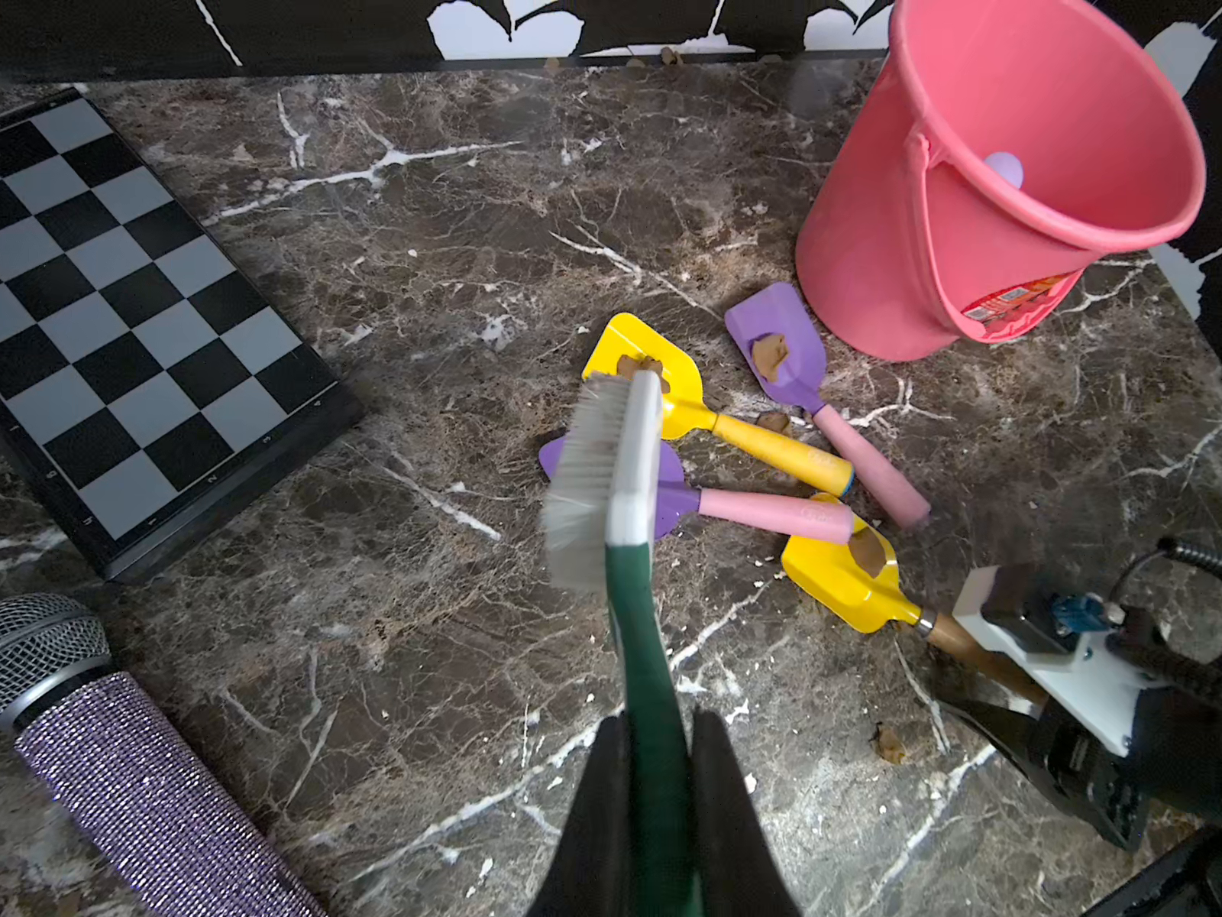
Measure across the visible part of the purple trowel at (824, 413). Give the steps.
Actual span ≈ 18.3 cm
Endpoints: (752, 295), (886, 512)
Span in pixels = sqrt((886 - 752)^2 + (512 - 295)^2) = 255 px
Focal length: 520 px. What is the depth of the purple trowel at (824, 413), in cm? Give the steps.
Depth = focal length * actual span / span in pixels = 520 * 18.3 / 255 = 37.3 cm
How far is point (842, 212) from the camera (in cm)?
36.4
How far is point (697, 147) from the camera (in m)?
0.48
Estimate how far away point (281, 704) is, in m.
0.28
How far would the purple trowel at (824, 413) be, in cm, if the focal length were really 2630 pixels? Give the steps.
Depth = focal length * actual span / span in pixels = 2630 * 18.3 / 255 = 188.7 cm
